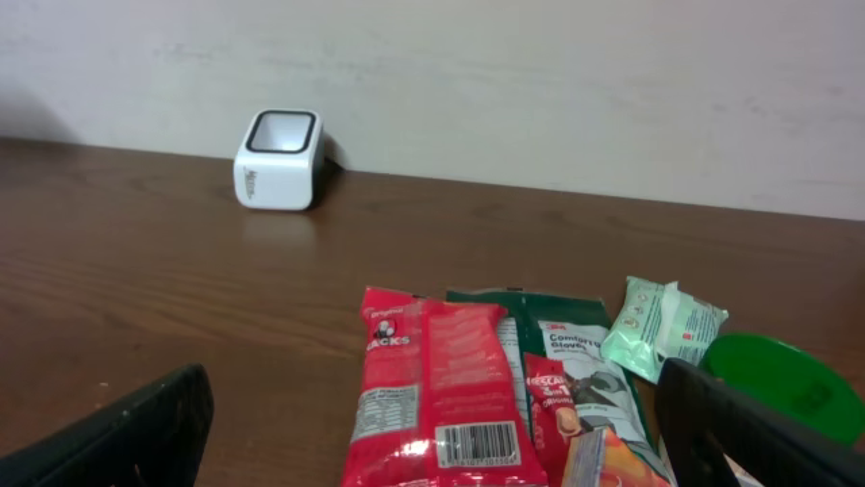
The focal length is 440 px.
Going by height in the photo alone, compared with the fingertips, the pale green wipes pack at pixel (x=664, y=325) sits higher.
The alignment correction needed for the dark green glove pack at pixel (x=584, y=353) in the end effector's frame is 4.5 inches to the right and 5.5 inches down.
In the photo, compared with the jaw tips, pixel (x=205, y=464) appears lower.
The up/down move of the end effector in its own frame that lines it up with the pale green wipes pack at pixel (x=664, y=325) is 5.0 inches down.
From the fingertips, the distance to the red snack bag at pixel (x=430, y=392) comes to 6.8 inches.
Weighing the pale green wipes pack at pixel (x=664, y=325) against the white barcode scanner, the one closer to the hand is the pale green wipes pack.
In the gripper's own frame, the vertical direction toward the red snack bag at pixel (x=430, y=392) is down.
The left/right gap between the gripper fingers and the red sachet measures 3.1 inches to the right.
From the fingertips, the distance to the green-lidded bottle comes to 8.7 inches.
